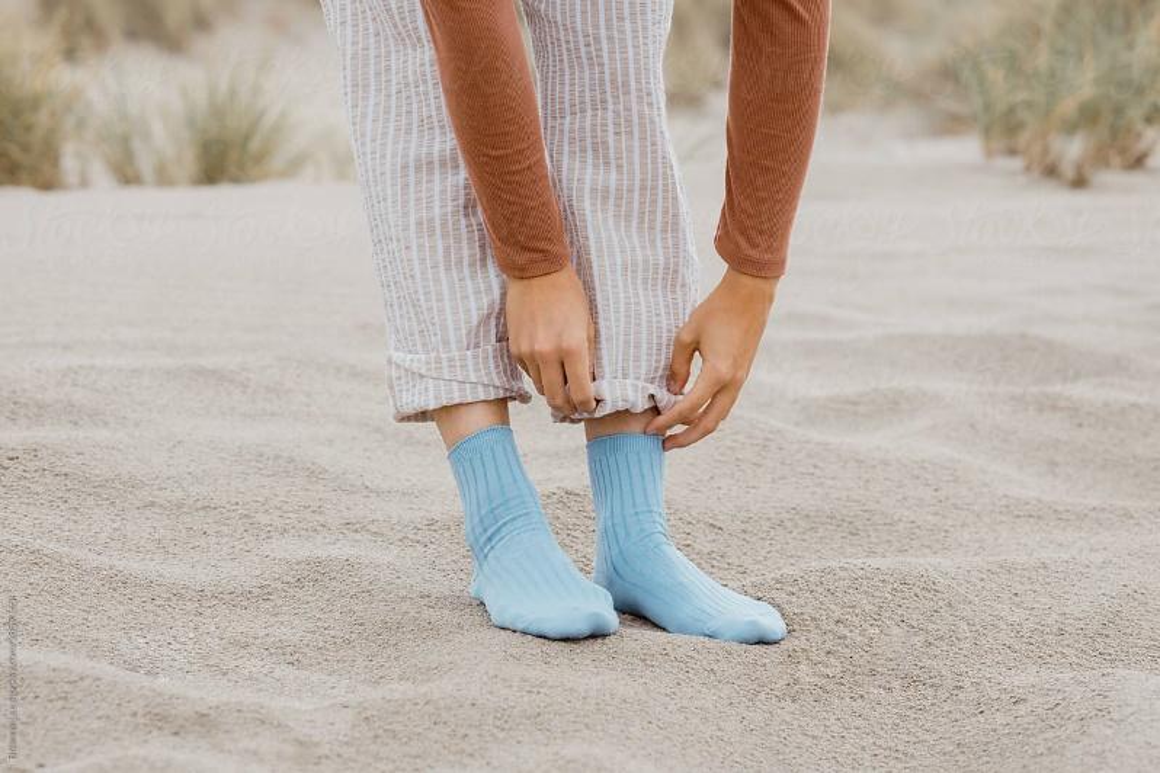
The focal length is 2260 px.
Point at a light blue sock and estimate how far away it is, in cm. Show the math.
Location: (654, 555)
Endpoints: (589, 443), (743, 642)
Apparent size = sqrt((743 - 589)^2 + (642 - 443)^2) = 252 px
Physical size ≈ 23.5 cm
Distance from the camera = focal length * physical size / apparent size = 2260 * 23.5 / 252 = 210.8 cm
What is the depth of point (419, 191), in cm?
203.9
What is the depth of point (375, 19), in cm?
204.6
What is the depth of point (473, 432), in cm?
207.0
